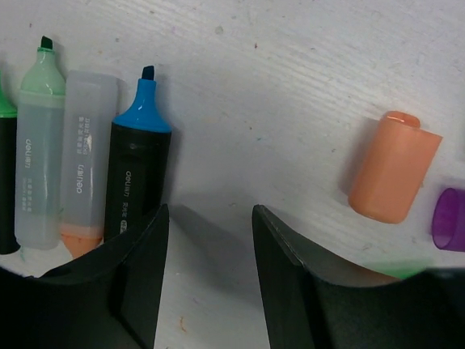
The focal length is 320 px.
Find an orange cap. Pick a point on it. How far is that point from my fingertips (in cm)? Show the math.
Where the fingertips would meet: at (209, 198), depth ≈ 14.9 cm
Orange cap: at (401, 153), depth ≈ 12.2 cm
Forward = object depth - fingertip depth = 12.2 - 14.9 = -2.7 cm
Right of the fingertips ≈ 7.4 cm
Down from the fingertips ≈ -2.1 cm
Total distance = sqrt(forward^2 + right^2 + down^2) = sqrt((-2.7)^2 + 7.4^2 + (-2.1)^2) = 8.2 cm
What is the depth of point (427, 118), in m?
0.13
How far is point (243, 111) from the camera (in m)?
0.14
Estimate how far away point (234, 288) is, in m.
0.16
